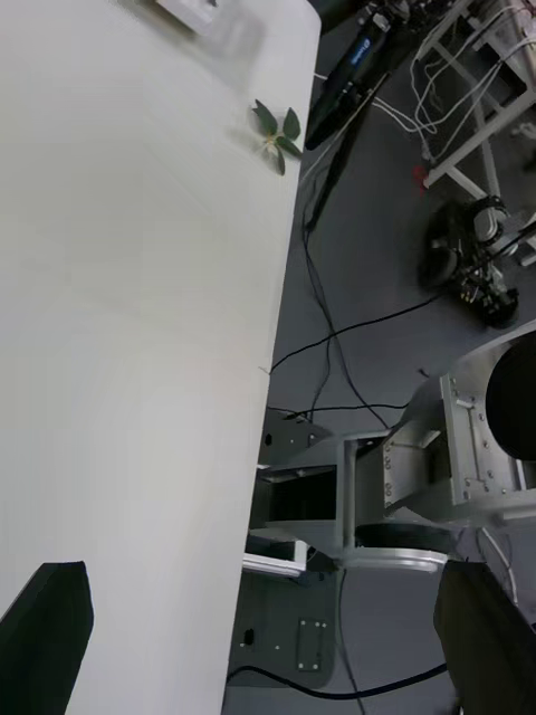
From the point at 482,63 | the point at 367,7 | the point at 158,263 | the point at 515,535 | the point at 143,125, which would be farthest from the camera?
the point at 482,63

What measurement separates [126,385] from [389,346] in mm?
1598

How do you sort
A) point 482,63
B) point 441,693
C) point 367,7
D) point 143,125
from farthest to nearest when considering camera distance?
point 482,63 → point 441,693 → point 367,7 → point 143,125

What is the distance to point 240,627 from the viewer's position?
86.7 cm

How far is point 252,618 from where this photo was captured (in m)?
0.888

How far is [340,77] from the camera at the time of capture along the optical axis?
3.577 ft

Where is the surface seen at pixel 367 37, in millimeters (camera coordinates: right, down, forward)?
(245, -768, 1036)

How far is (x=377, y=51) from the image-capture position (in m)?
1.047

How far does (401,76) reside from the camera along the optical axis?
123.39 inches

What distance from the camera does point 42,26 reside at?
0.475 m

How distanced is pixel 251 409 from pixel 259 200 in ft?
0.937

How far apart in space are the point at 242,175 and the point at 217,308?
0.215m

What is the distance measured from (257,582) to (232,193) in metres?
0.778

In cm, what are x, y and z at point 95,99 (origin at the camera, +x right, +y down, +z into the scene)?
(-18.6, -28.3, 47.5)

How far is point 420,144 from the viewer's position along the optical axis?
9.264 ft

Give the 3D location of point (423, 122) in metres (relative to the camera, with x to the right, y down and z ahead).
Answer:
(1.082, -1.614, 2.969)

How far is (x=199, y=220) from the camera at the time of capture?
1.605 feet

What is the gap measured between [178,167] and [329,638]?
3.260 ft

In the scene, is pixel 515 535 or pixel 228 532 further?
pixel 515 535

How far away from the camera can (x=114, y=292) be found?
1.302ft

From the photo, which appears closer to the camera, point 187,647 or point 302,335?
point 187,647

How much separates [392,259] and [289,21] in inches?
55.55

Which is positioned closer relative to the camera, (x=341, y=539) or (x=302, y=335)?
(x=341, y=539)
